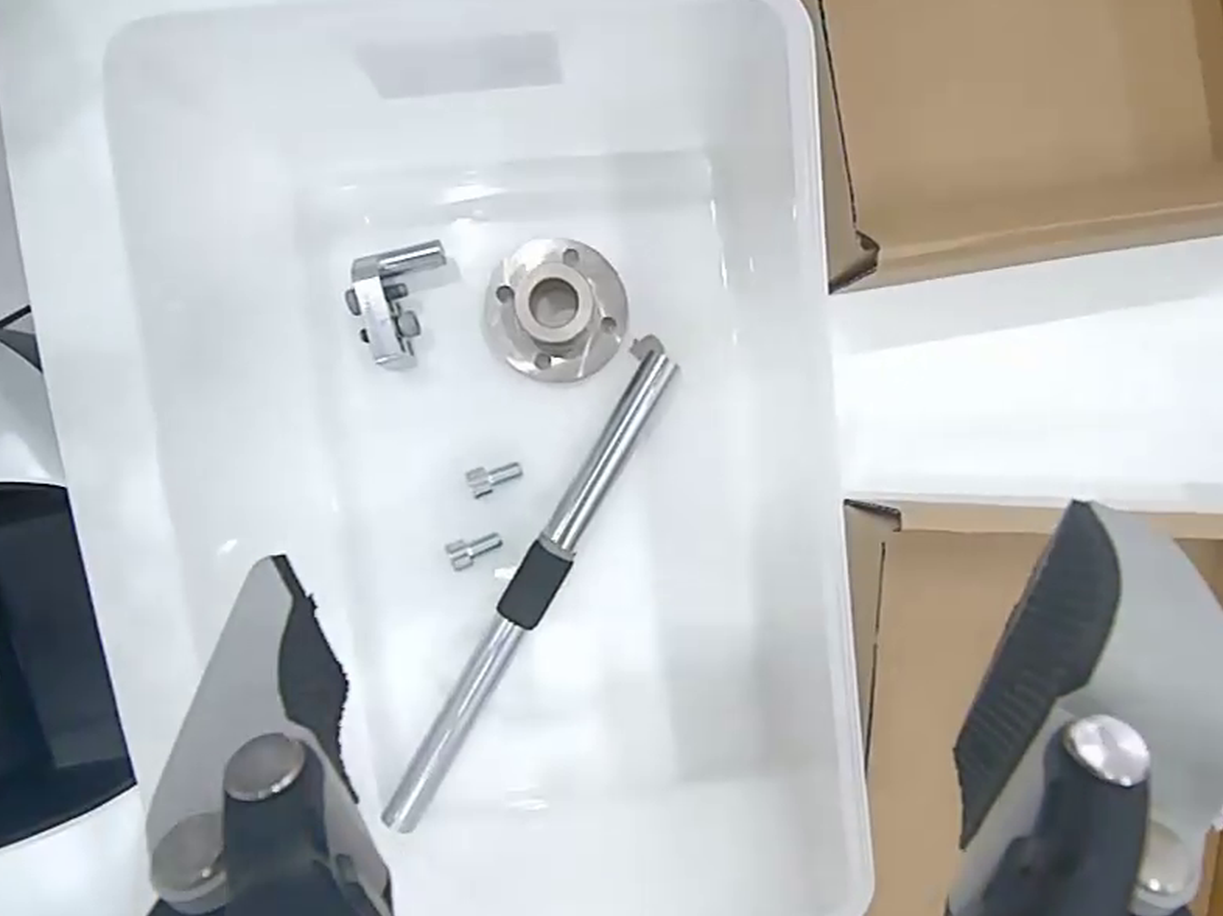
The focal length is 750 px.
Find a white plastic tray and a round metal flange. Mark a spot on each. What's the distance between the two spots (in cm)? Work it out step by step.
White plastic tray: pixel (658, 786), depth ~ 32.8 cm
Round metal flange: pixel (556, 311), depth ~ 30.4 cm
Offset across the image ~ 20.8 cm
Depth offset = 32.8 - 30.4 = 2.4 cm
Total distance = sqrt(offset across the image**2 + depth offset**2) = sqrt(20.8**2 + 2.4**2) = 20.9 cm
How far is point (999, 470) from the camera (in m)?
0.33
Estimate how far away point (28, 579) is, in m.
0.61
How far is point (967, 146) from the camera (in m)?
0.32
